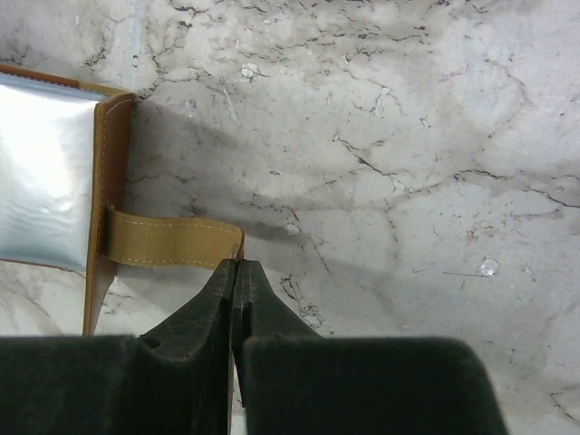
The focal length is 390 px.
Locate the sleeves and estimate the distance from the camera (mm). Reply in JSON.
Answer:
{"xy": [34, 172], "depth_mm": 178}

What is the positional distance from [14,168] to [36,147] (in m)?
0.02

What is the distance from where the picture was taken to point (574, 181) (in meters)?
0.15

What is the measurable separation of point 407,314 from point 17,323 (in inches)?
9.88

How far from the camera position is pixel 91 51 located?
0.19 m

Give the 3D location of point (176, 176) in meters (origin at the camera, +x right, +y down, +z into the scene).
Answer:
(-0.058, -0.021, 0.195)

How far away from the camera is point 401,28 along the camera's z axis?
0.15 metres

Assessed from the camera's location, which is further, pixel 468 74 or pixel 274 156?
pixel 274 156

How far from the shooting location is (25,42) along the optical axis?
203 millimetres

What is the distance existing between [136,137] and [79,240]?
5.9 cm

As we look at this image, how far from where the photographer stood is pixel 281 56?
0.17m

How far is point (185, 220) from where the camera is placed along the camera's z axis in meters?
0.18

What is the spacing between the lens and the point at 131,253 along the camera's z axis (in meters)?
0.18

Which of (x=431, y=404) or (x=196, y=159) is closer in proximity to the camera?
(x=431, y=404)

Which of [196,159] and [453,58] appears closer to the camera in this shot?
[453,58]

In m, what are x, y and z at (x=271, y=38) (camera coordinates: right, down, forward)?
(-0.008, -0.077, 0.169)

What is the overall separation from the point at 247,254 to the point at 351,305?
0.179 ft

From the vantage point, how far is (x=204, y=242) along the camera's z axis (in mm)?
176
